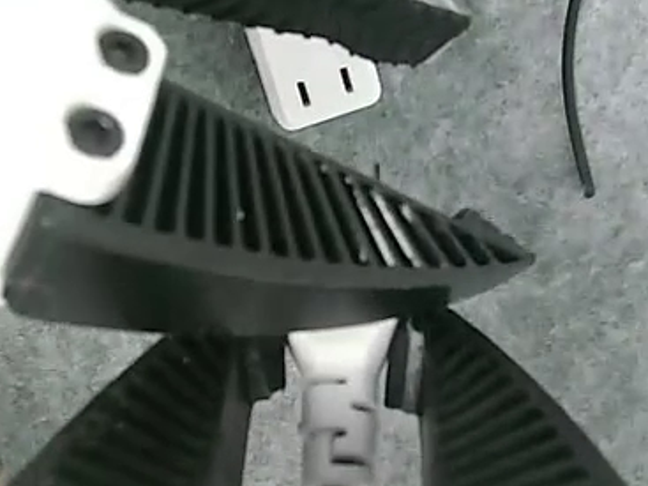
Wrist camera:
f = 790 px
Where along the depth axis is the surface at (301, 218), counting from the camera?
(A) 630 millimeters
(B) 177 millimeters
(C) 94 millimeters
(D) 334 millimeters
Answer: C
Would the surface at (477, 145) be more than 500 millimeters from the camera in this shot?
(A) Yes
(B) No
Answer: B
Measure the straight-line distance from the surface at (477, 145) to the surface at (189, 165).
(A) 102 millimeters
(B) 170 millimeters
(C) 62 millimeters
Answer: B
